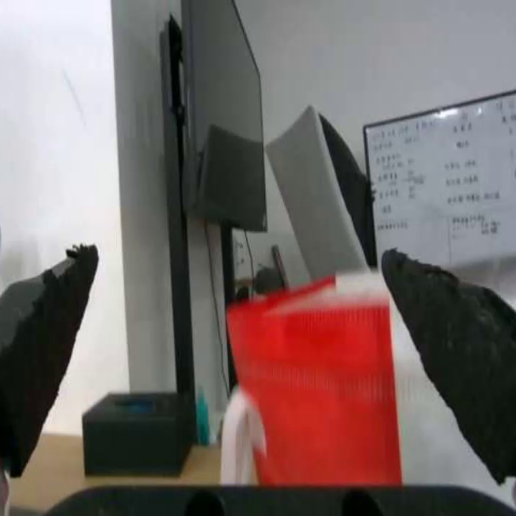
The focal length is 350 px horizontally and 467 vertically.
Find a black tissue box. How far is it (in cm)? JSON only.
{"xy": [135, 434], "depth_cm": 68.8}
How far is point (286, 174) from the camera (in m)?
1.75
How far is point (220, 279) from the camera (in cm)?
152.3
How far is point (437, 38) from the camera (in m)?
2.41
